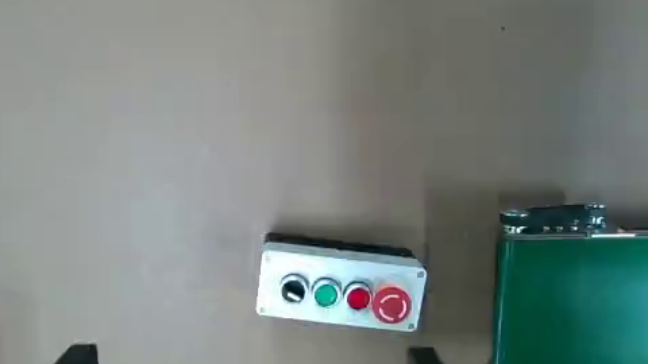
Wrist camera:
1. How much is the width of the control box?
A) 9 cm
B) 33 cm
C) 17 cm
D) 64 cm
A
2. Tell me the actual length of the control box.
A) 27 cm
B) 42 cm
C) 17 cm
C
